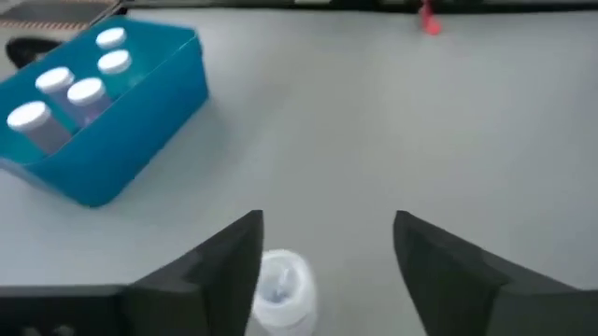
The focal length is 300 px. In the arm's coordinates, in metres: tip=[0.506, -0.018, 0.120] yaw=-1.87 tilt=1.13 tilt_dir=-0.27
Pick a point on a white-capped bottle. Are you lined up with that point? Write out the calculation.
White-capped bottle: pixel (88, 97)
Where the gripper would land if lowered vertically: (328, 322)
Error right in the image ~ -0.190 m
Error up in the image ~ 0.154 m
Image right, in the arm's axes = (cos(yaw), sin(yaw)) = (cos(-1.87), sin(-1.87)) = (-0.295, -0.956)
Image up, in the arm's axes = (-sin(yaw), cos(yaw)) = (0.956, -0.295)
Move = error right * image right + error up * image up = -0.190 * (-0.295, -0.956) + 0.154 * (0.956, -0.295) = (0.203, 0.136) m
Goal = tip + move = (0.506, -0.018) + (0.203, 0.136) = (0.709, 0.118) m
Length of the move = sqrt(0.203**2 + 0.136**2) = 0.244 m
Lined up (within 0.02 m)? 0.244 >= 0.02, so no
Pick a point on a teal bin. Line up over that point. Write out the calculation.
Teal bin: pixel (88, 172)
Where the gripper would land if lowered vertically: (328, 322)
Error right in the image ~ -0.180 m
Error up in the image ~ 0.098 m
Image right, in the arm's axes = (cos(yaw), sin(yaw)) = (cos(-1.87), sin(-1.87)) = (-0.295, -0.956)
Image up, in the arm's axes = (-sin(yaw), cos(yaw)) = (0.956, -0.295)
Move = error right * image right + error up * image up = -0.180 * (-0.295, -0.956) + 0.098 * (0.956, -0.295) = (0.147, 0.143) m
Goal = tip + move = (0.506, -0.018) + (0.147, 0.143) = (0.653, 0.125) m
Length of the move = sqrt(0.147**2 + 0.143**2) = 0.205 m
Lined up before moving (within 0.02 m)? 0.205 >= 0.02, so no
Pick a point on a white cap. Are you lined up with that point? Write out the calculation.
White cap: pixel (57, 78)
Where the gripper would land if lowered vertically: (328, 322)
Error right in the image ~ -0.229 m
Error up in the image ~ 0.179 m
Image right, in the arm's axes = (cos(yaw), sin(yaw)) = (cos(-1.87), sin(-1.87)) = (-0.295, -0.956)
Image up, in the arm's axes = (-sin(yaw), cos(yaw)) = (0.956, -0.295)
Move = error right * image right + error up * image up = -0.229 * (-0.295, -0.956) + 0.179 * (0.956, -0.295) = (0.239, 0.166) m
Goal = tip + move = (0.506, -0.018) + (0.239, 0.166) = (0.745, 0.148) m
Length of the move = sqrt(0.239**2 + 0.166**2) = 0.291 m
Lined up (within 0.02 m)? 0.291 >= 0.02, so no
